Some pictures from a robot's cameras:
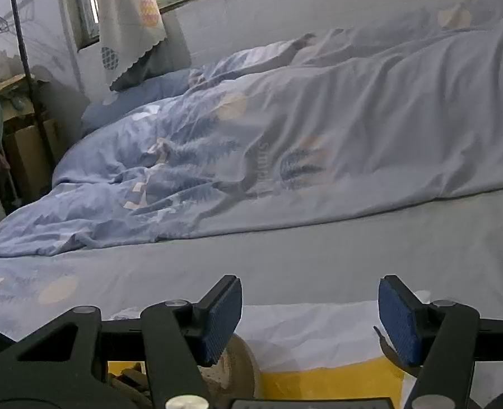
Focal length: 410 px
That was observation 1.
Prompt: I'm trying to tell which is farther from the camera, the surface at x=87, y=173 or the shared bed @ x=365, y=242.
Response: surface at x=87, y=173

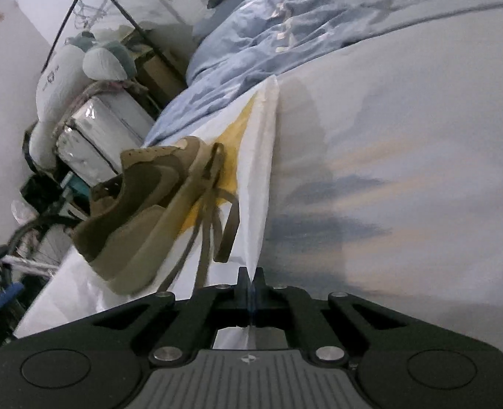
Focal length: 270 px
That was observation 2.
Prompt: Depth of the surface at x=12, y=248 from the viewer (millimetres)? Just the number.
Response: 955

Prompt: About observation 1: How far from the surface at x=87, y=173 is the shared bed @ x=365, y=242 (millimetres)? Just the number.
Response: 948

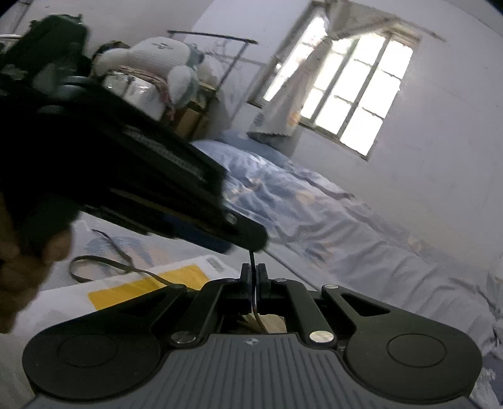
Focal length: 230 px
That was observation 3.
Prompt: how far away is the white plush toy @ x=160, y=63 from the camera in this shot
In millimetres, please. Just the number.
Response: 1144

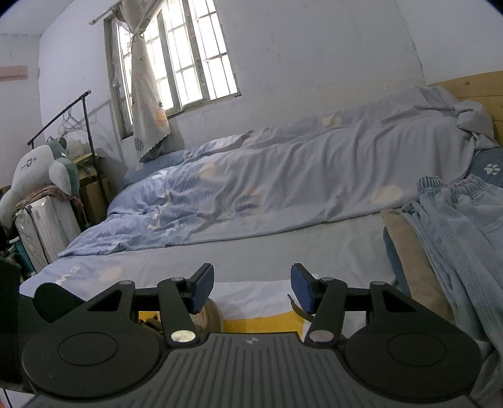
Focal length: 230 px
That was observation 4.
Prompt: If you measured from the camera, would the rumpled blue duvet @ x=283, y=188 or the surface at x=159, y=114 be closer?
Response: rumpled blue duvet @ x=283, y=188

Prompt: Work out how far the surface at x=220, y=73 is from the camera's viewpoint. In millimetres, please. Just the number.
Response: 1362

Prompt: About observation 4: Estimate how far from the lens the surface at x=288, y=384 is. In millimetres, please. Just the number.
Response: 40

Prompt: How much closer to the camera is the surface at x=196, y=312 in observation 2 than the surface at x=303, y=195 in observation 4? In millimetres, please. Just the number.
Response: 684

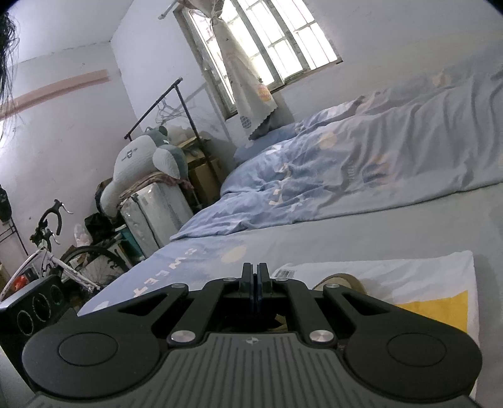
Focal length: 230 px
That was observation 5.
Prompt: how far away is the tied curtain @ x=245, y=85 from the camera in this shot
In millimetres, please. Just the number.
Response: 1303

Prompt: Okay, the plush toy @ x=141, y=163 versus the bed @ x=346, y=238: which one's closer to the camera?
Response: bed

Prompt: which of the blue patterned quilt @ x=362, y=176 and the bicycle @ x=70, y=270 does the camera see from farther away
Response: bicycle

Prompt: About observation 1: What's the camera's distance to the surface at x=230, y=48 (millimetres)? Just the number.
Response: 1383

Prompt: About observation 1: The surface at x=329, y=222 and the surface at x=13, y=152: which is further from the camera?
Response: surface at x=13, y=152

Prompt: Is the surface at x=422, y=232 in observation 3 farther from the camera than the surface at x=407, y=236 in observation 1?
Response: yes

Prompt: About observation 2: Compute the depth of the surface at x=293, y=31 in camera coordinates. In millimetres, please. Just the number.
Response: 564

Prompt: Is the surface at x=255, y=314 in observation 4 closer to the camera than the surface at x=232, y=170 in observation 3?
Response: yes

